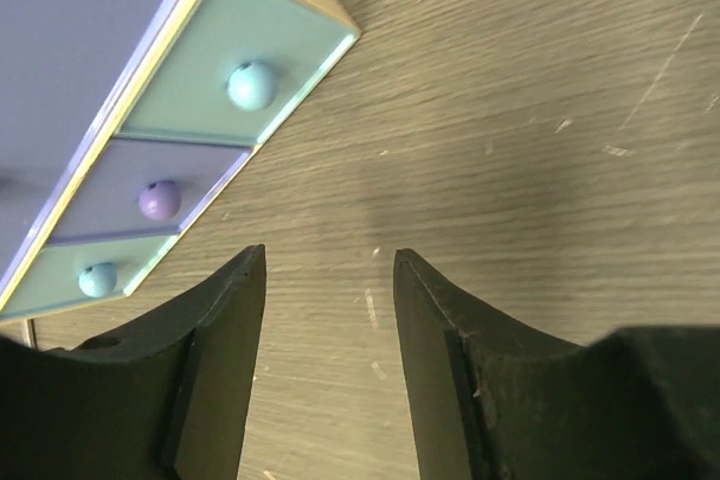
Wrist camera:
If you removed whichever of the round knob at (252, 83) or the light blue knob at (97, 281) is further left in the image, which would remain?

the round knob

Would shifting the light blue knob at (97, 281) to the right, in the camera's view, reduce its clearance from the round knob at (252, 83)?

yes

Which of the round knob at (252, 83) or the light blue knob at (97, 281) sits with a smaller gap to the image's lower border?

the light blue knob

